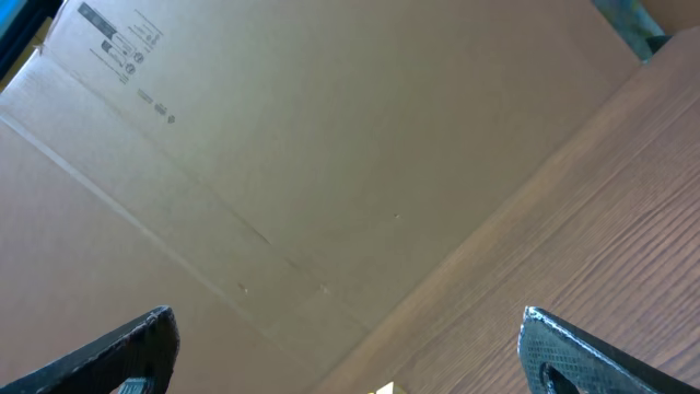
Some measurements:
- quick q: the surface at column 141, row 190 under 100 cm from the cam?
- yes
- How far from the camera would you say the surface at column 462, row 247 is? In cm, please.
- 62.9 cm
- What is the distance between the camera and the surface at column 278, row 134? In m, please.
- 0.607 m
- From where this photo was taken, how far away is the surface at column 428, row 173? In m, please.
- 0.621 m
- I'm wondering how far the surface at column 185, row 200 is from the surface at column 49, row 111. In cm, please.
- 27.1 cm
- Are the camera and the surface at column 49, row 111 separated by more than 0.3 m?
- yes
